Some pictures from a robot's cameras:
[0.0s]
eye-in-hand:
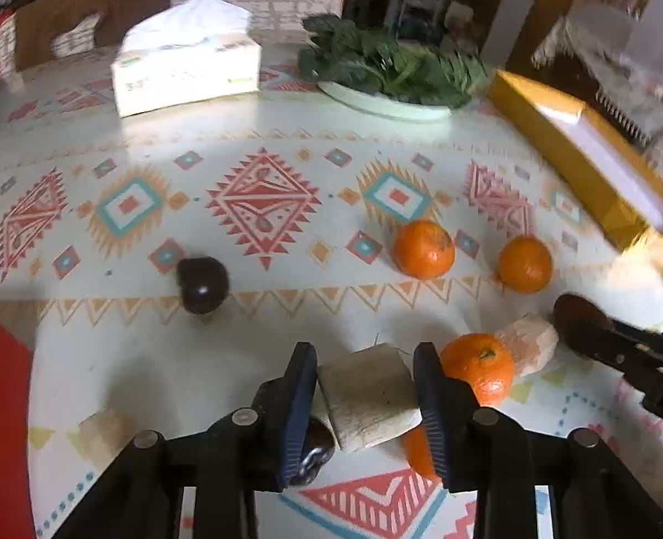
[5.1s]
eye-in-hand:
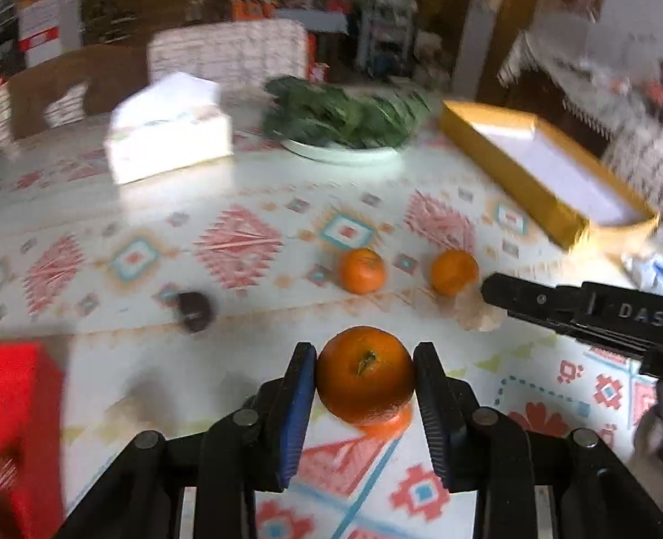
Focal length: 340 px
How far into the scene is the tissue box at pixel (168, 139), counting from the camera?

12.3 inches

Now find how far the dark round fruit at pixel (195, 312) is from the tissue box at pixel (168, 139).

8.6 inches

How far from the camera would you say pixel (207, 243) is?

10.5 inches

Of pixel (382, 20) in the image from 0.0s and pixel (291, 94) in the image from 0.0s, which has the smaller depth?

pixel (291, 94) in the image from 0.0s

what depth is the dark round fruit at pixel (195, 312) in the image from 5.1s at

7.7 inches

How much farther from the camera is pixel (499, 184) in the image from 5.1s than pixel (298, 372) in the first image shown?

11.1 inches

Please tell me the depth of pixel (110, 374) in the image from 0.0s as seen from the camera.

5.1 inches

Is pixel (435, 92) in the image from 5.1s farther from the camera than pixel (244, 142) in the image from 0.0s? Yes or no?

yes

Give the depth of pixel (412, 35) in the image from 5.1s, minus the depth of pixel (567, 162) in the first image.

109.6 inches

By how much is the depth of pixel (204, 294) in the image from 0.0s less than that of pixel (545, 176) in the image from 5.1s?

10.5 inches

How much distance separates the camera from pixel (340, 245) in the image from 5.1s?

10.8 inches

